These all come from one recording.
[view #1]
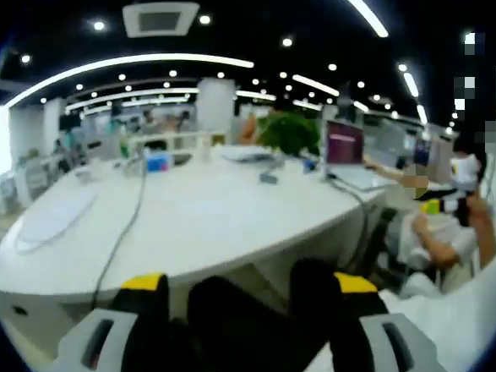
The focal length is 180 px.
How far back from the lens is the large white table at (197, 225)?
0.36 meters
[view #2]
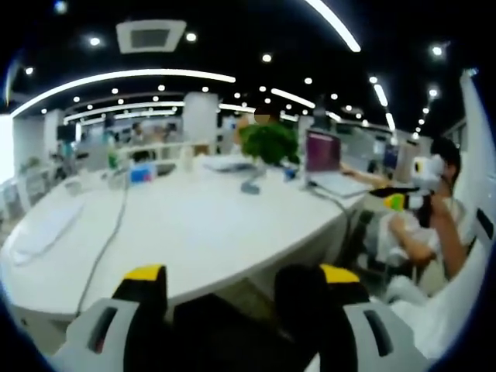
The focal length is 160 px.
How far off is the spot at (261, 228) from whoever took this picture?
0.37 meters
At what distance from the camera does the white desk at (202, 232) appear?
0.34 meters
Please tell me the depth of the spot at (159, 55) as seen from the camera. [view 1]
2.87 meters
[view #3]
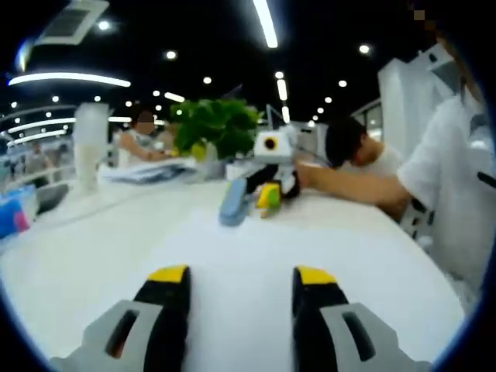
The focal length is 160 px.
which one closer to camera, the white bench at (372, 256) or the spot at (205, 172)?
the white bench at (372, 256)
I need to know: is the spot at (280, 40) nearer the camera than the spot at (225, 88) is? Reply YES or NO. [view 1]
YES
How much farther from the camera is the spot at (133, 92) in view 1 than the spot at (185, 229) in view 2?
4.18 meters
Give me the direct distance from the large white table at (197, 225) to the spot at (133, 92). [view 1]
6.46 meters
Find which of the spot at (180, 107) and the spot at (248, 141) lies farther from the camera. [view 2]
the spot at (180, 107)
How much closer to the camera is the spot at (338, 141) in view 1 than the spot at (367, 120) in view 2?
3.45 meters
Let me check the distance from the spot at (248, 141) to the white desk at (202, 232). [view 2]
0.55 meters
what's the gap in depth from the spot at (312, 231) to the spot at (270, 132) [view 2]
0.40 meters
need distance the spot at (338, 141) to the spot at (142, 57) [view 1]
4.27 meters
